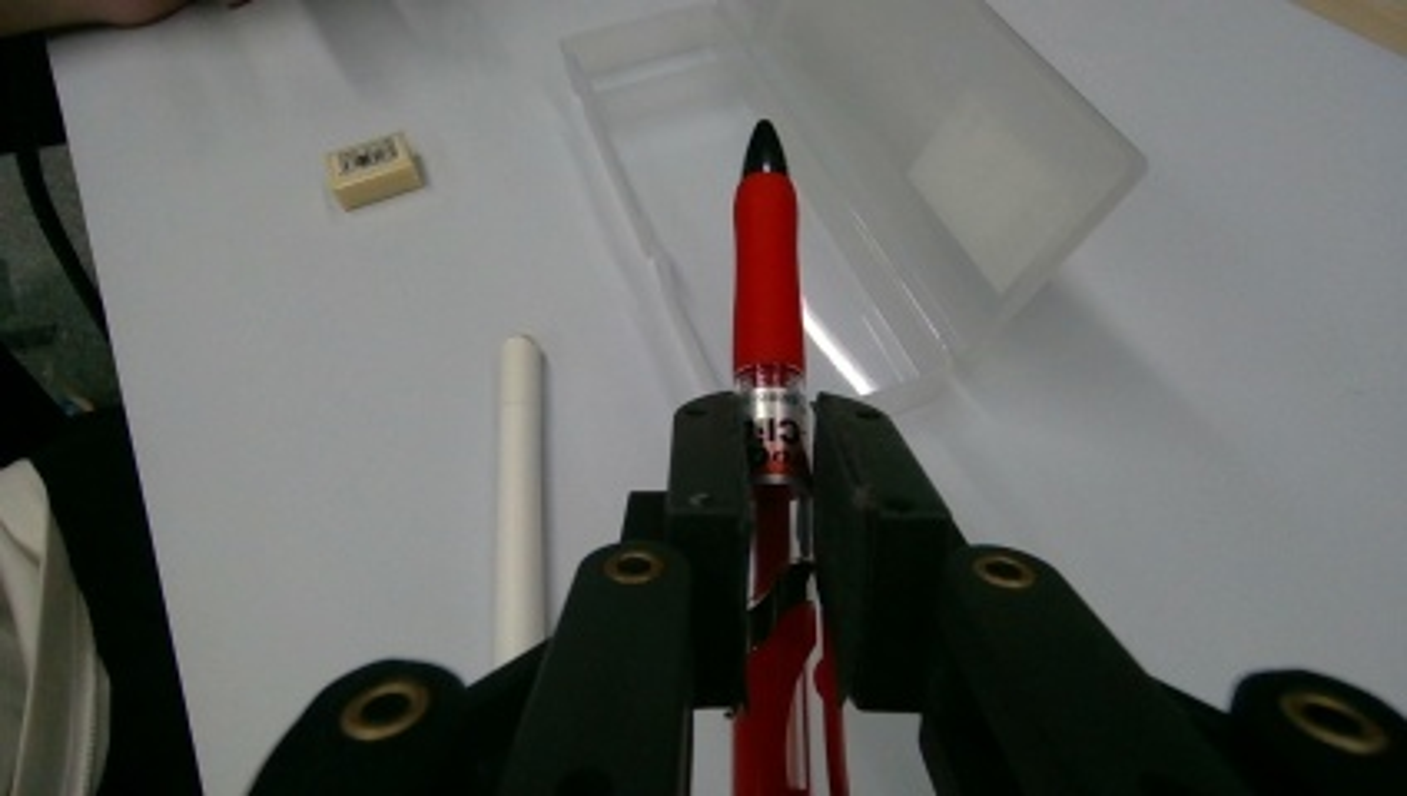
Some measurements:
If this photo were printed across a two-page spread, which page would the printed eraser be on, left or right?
left
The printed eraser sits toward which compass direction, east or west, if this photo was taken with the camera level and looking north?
west
